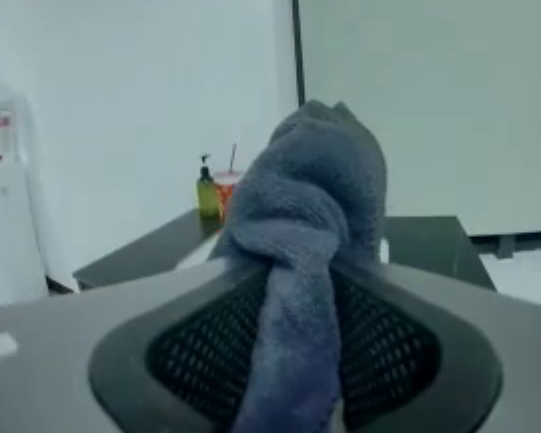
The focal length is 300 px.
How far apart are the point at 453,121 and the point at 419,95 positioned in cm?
14.9

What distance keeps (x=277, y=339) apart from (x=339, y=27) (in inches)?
41.81

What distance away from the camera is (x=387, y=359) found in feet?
0.296

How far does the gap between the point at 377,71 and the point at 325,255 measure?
996mm

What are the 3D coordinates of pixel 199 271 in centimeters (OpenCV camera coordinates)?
(-2.3, 1.8, 10.3)

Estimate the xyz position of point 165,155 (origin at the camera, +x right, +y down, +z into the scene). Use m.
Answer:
(-0.395, -0.211, 1.098)

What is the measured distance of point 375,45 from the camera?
2.832 feet

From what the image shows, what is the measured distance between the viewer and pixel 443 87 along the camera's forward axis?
0.836 m

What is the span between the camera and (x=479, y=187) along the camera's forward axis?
3.031 feet

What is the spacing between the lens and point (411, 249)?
2.023 ft

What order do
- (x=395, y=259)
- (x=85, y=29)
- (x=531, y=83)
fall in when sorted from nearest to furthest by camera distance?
(x=395, y=259), (x=531, y=83), (x=85, y=29)

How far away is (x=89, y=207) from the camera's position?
137.1 cm

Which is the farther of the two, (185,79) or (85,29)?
(85,29)

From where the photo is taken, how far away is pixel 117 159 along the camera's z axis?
3.940ft

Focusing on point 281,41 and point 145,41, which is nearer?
point 281,41

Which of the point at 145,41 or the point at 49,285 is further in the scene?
the point at 49,285

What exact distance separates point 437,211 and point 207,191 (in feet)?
2.598

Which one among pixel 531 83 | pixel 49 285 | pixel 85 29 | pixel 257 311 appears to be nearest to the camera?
pixel 257 311

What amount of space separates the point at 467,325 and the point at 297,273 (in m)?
0.054

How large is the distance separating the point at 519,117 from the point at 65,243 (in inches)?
83.96

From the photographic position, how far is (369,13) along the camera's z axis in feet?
2.699

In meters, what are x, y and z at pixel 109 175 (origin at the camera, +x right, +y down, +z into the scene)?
(-0.695, -0.143, 1.248)

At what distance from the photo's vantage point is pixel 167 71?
38.42 inches
